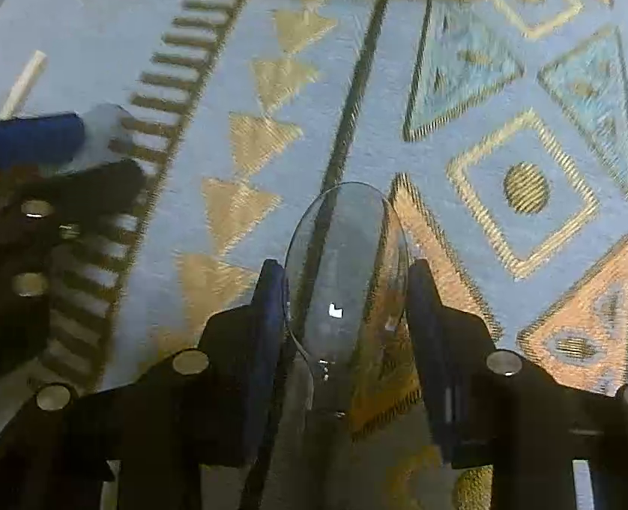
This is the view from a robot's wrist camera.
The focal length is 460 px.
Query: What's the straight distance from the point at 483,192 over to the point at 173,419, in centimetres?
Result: 12.0
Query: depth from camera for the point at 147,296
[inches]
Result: 5.8
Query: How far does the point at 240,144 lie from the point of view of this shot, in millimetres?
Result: 159
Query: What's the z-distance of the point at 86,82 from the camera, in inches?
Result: 6.9
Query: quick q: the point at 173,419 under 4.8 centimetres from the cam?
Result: no
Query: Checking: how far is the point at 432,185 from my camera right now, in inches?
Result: 5.9
